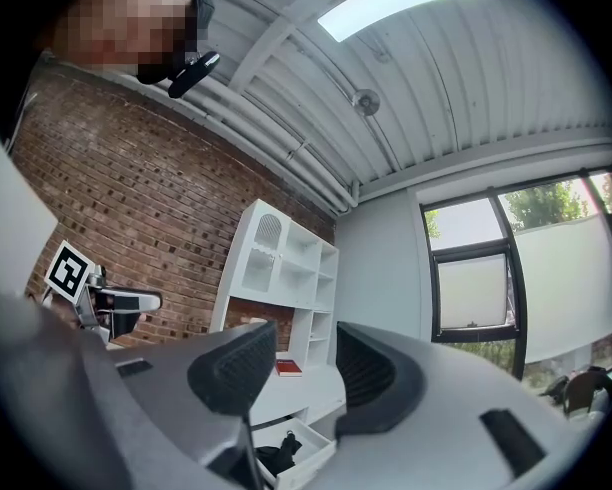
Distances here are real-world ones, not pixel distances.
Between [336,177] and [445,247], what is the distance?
1.612m

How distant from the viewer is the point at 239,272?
2.716ft

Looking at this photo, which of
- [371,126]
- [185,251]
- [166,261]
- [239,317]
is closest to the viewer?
[166,261]

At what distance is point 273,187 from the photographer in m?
1.556

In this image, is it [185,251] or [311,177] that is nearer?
[185,251]

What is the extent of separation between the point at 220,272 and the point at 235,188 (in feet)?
2.432

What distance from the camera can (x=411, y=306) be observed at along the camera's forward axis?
46.03 inches

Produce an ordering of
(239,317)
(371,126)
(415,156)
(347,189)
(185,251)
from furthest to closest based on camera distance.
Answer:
(347,189)
(415,156)
(371,126)
(239,317)
(185,251)

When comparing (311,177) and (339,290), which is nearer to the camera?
(311,177)

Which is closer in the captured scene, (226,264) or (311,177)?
(226,264)

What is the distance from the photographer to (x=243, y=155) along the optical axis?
1345 mm

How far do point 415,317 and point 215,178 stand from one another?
2130 mm

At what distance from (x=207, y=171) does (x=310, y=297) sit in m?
1.392

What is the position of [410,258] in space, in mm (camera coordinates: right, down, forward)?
(1054, 131, 1348)

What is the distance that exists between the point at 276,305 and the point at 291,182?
1383 millimetres

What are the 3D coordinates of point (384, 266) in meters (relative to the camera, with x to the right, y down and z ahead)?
(0.840, 0.227, 1.503)

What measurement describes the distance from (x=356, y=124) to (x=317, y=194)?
0.899 metres

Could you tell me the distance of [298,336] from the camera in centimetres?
119.8

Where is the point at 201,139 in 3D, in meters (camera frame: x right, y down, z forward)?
(-0.933, -0.957, 1.041)

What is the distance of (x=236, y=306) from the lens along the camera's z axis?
1065 mm

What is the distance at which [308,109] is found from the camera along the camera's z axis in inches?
47.94

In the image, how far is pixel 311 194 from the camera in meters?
1.945

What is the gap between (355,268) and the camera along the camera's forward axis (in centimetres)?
173.4
